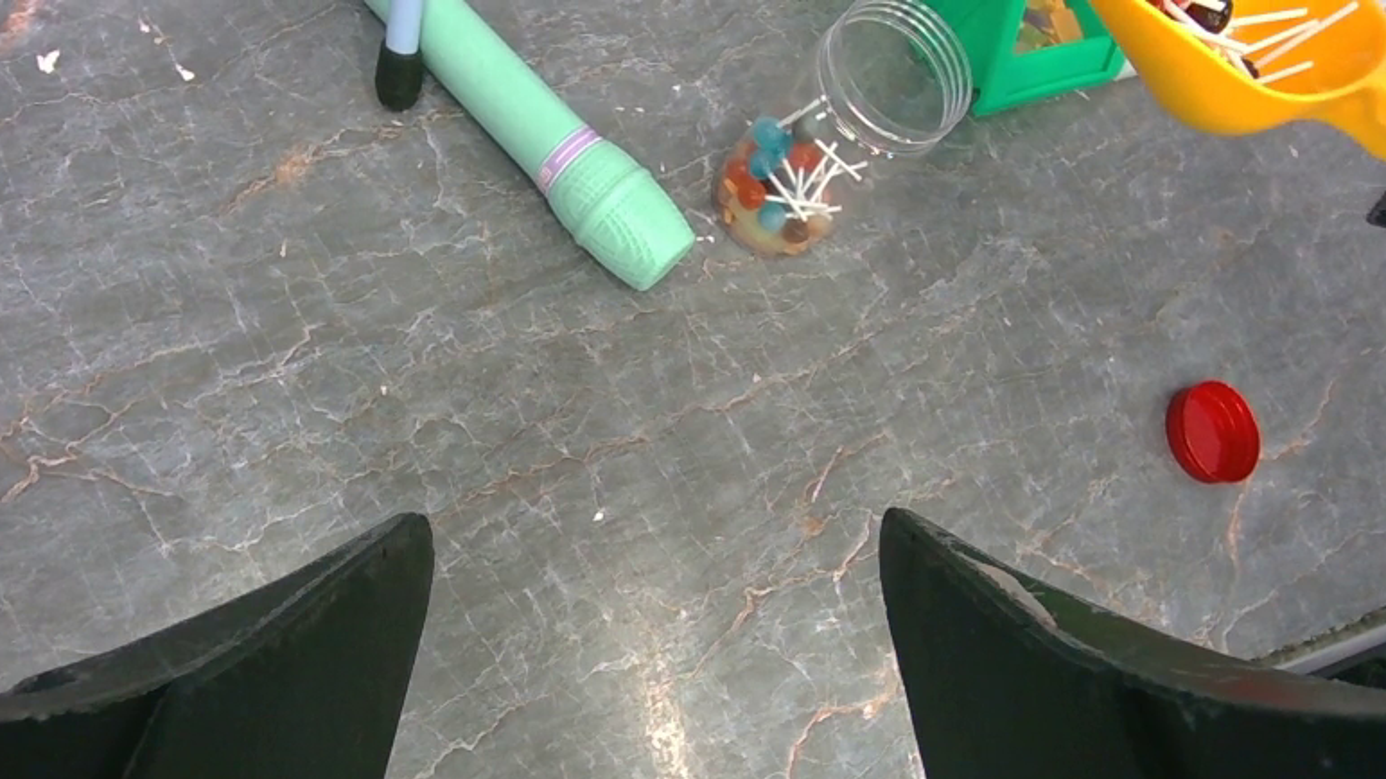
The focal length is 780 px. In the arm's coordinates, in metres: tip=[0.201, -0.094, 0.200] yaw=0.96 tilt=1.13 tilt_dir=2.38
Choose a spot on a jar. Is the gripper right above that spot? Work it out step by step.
Jar: pixel (875, 97)
Where the gripper would land: (514, 576)
Gap right in the image ≈ 0.121 m
Gap up in the image ≈ 0.183 m
Image right, in the arm's axes = (cos(yaw), sin(yaw)) = (cos(0.96), sin(0.96)) = (0.574, 0.819)
Image up, in the arm's axes = (-sin(yaw), cos(yaw)) = (-0.819, 0.574)
Move = gap right × image right + gap up × image up = 0.121 × (0.574, 0.819) + 0.183 × (-0.819, 0.574) = (-0.080, 0.204) m
Target = tip + move = (0.201, -0.094) + (-0.080, 0.204) = (0.121, 0.110) m
Distance to move = √((-0.080)² + 0.204²) = 0.219 m
Lined up (within 0.02 m)? 0.219 ≥ 0.02, so no
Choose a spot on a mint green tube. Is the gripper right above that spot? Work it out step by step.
Mint green tube: pixel (614, 210)
Where the gripper would land: (514, 576)
Gap right in the image ≈ 0.031 m
Gap up in the image ≈ 0.151 m
Image right, in the arm's axes = (cos(yaw), sin(yaw)) = (cos(0.96), sin(0.96)) = (0.574, 0.819)
Image up, in the arm's axes = (-sin(yaw), cos(yaw)) = (-0.819, 0.574)
Move = gap right × image right + gap up × image up = 0.031 × (0.574, 0.819) + 0.151 × (-0.819, 0.574) = (-0.106, 0.112) m
Target = tip + move = (0.201, -0.094) + (-0.106, 0.112) = (0.095, 0.018) m
Distance to move = √((-0.106)² + 0.112²) = 0.154 m
Lined up (within 0.02 m)? 0.154 ≥ 0.02, so no
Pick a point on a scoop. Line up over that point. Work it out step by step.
Scoop: pixel (1350, 94)
Where the gripper would land: (514, 576)
Gap right in the image ≈ 0.227 m
Gap up in the image ≈ 0.140 m
Image right, in the arm's axes = (cos(yaw), sin(yaw)) = (cos(0.96), sin(0.96)) = (0.574, 0.819)
Image up, in the arm's axes = (-sin(yaw), cos(yaw)) = (-0.819, 0.574)
Move = gap right × image right + gap up × image up = 0.227 × (0.574, 0.819) + 0.140 × (-0.819, 0.574) = (0.016, 0.266) m
Target = tip + move = (0.201, -0.094) + (0.016, 0.266) = (0.217, 0.172) m
Distance to move = √(0.016² + 0.266²) = 0.266 m
Lined up already (within 0.02 m)? 0.266 ≥ 0.02, so no
